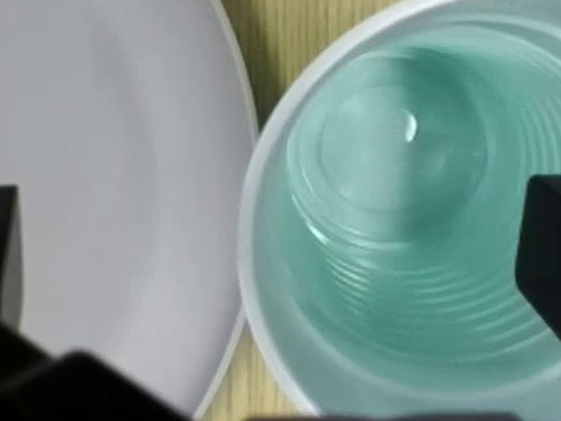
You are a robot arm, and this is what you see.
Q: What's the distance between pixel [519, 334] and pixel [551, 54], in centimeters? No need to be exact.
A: 6
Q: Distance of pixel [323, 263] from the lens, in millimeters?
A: 261
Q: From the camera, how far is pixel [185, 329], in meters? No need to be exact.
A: 0.28
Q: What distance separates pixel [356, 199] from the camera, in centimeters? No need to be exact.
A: 29
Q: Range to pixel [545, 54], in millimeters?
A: 220
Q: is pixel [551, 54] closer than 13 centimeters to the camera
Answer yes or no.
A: no
